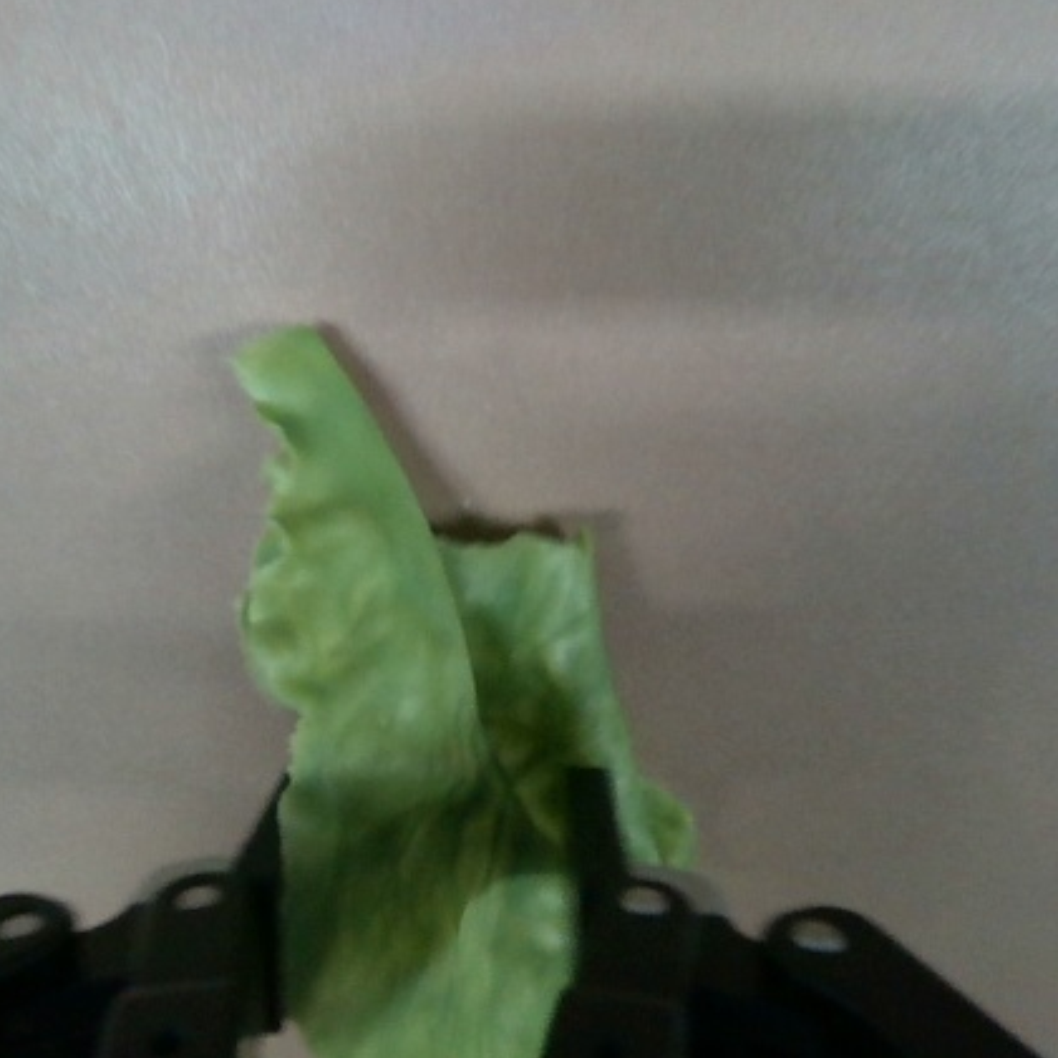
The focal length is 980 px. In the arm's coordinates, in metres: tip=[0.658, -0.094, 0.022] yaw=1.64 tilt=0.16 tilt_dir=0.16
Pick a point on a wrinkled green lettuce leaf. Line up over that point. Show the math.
Wrinkled green lettuce leaf: pixel (411, 746)
Spot straight below the gripper: (445, 848)
Error right in the image ≈ -0.004 m
Error up in the image ≈ 0.026 m
Image right, in the arm's axes = (cos(yaw), sin(yaw)) = (cos(1.64), sin(1.64)) = (-0.069, 0.998)
Image up, in the arm's axes = (-sin(yaw), cos(yaw)) = (-0.998, -0.069)
Move = error right × image right + error up × image up = -0.004 × (-0.069, 0.998) + 0.026 × (-0.998, -0.069) = (-0.026, -0.006) m
New position = tip + move = (0.658, -0.094) + (-0.026, -0.006) = (0.632, -0.100) m
Distance to move = √((-0.026)² + (-0.006)²) = 0.027 m
Lined up to begin with (within 0.02 m)? 0.027 ≥ 0.02, so no
